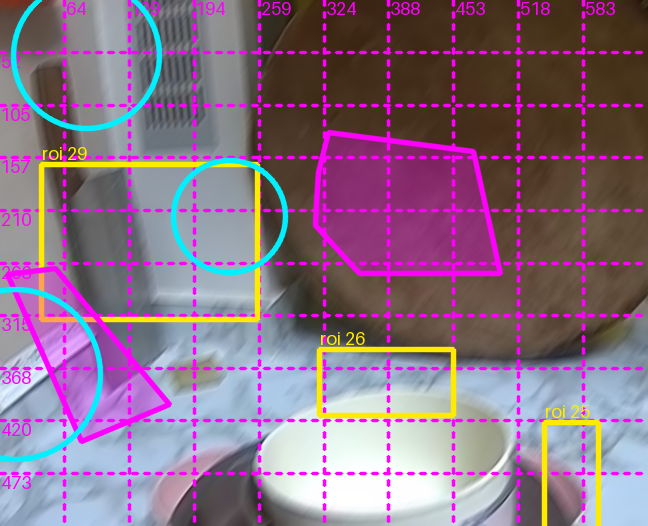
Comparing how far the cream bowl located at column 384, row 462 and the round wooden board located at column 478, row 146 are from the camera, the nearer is the cream bowl.
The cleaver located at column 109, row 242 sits 0.634 metres from the camera.
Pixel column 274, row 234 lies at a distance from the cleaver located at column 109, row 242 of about 0.153 metres.
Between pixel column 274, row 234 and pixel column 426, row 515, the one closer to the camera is pixel column 426, row 515.
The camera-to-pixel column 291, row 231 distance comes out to 0.636 metres.
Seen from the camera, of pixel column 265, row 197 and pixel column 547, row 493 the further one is pixel column 265, row 197.
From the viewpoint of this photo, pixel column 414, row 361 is 0.646 metres away.
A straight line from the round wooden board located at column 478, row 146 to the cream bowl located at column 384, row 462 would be 0.312 metres long.
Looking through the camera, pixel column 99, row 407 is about 0.606 metres away.
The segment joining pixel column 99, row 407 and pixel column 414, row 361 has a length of 0.290 metres.
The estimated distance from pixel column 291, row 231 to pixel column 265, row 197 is 0.038 metres.
